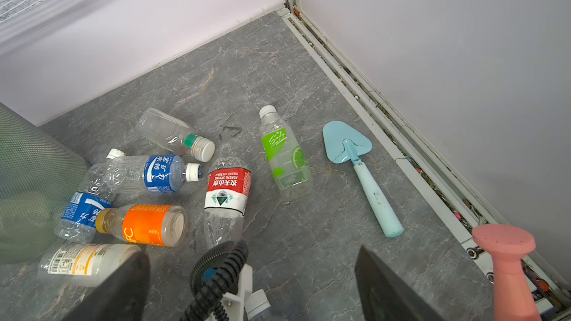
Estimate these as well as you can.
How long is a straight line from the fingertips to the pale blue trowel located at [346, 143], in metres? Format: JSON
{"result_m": 0.343}
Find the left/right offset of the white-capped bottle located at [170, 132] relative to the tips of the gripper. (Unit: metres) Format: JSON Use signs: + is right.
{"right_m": -0.152}
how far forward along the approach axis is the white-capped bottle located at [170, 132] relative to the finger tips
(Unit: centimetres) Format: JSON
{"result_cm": 35.0}
